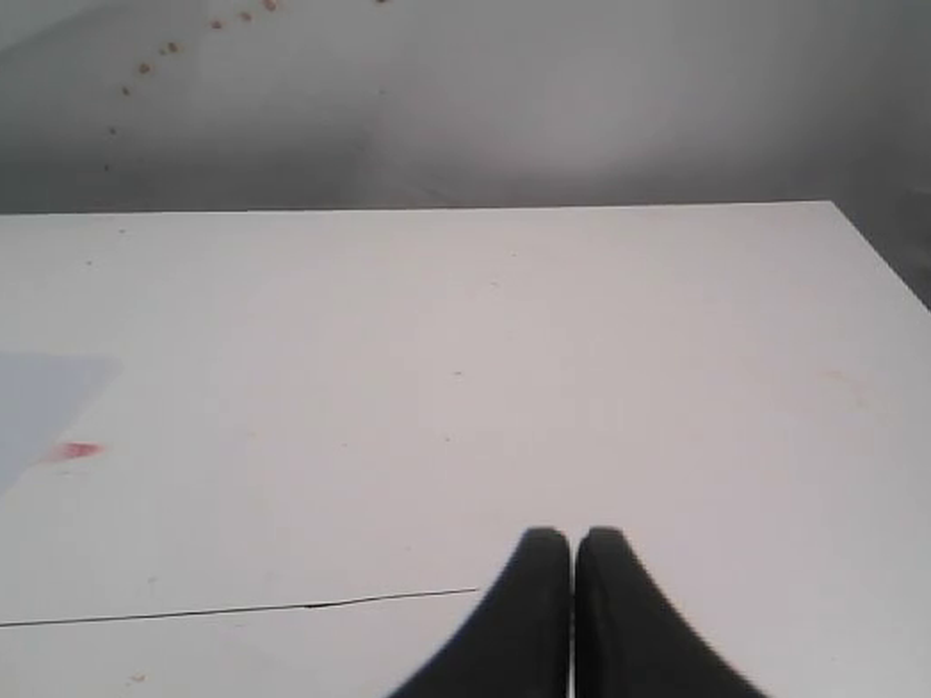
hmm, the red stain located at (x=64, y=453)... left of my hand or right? My answer: left.
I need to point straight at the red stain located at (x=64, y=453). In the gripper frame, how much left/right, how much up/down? Move the gripper 23.1 cm left and 10.0 cm down.
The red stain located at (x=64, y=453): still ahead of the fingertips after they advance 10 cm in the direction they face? yes
